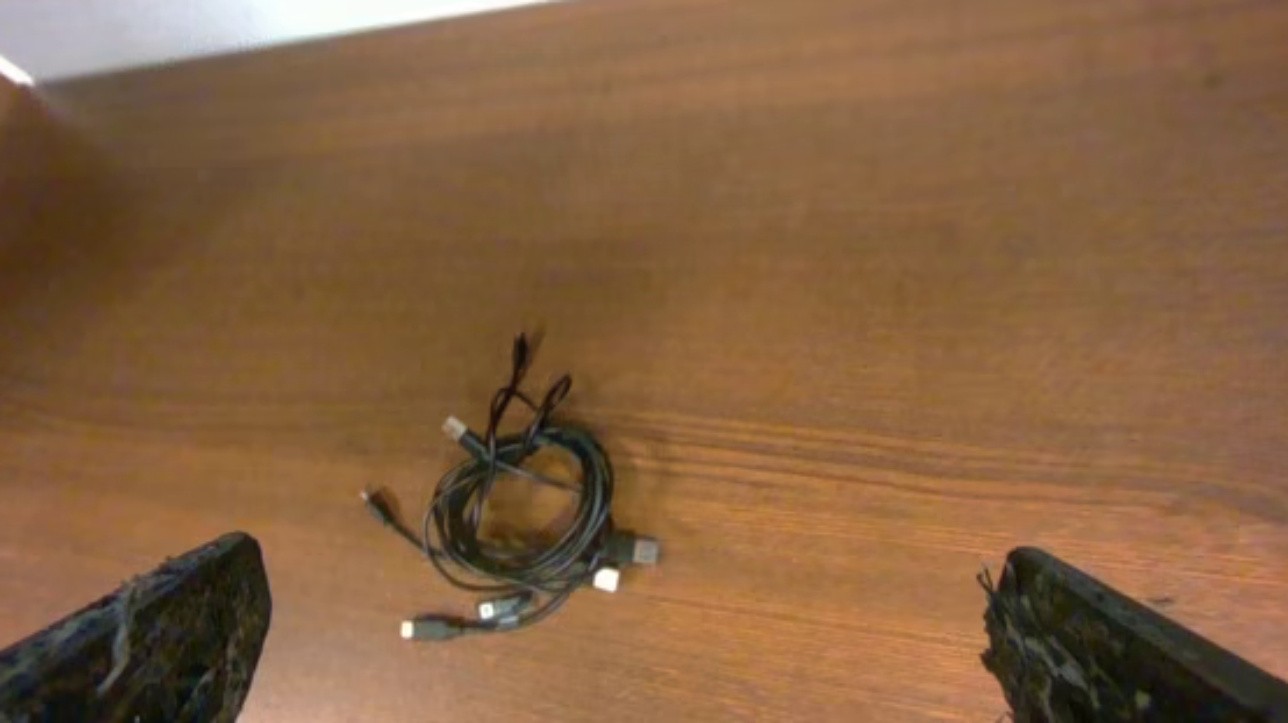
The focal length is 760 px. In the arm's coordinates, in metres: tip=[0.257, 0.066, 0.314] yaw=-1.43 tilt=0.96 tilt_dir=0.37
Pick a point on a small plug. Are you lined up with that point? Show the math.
Small plug: pixel (428, 628)
Spot straight below the gripper: (843, 679)
Offset right in the image ≈ -0.233 m
Offset up in the image ≈ 0.028 m
Image right, in the arm's axes = (cos(yaw), sin(yaw)) = (cos(-1.43), sin(-1.43)) = (0.140, -0.990)
Image up, in the arm's axes = (-sin(yaw), cos(yaw)) = (0.990, 0.140)
Move = offset right · image right + offset up · image up = -0.233 · (0.140, -0.990) + 0.028 · (0.990, 0.140) = (-0.005, 0.235) m
Goal = tip + move = (0.257, 0.066) + (-0.005, 0.235) = (0.252, 0.301) m
Length of the move = √((-0.005)² + 0.235²) = 0.235 m
Lined up (within 0.02 m)? 0.235 ≥ 0.02, so no
